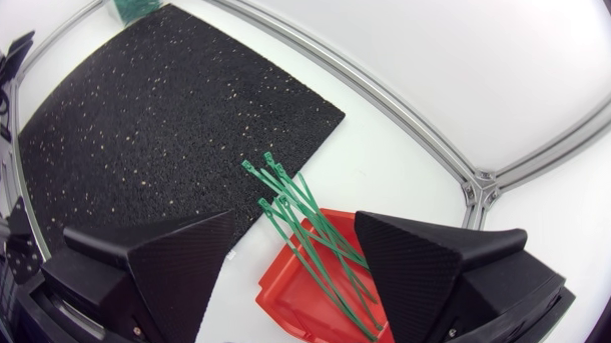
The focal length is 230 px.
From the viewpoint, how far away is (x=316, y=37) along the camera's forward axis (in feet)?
1.462

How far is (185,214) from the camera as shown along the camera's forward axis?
0.290 m

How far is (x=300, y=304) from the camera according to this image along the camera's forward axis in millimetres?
289

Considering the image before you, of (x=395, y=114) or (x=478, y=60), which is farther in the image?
(x=395, y=114)

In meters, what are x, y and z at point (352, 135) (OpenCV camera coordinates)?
(0.087, -0.066, 0.415)

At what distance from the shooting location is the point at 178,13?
422 mm

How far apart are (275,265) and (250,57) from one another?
385mm

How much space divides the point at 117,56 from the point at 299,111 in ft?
1.496

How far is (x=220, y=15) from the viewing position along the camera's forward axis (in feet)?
1.510

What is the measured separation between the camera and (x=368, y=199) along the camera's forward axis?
377mm

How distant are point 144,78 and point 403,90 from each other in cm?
53.6

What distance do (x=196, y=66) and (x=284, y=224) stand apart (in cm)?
34.0

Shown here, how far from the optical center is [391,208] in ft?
1.253

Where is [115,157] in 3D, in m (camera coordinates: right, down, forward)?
(-0.316, -0.017, 0.282)

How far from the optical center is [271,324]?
274 millimetres

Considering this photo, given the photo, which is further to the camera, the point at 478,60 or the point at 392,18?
the point at 392,18

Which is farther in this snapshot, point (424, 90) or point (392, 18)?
point (424, 90)
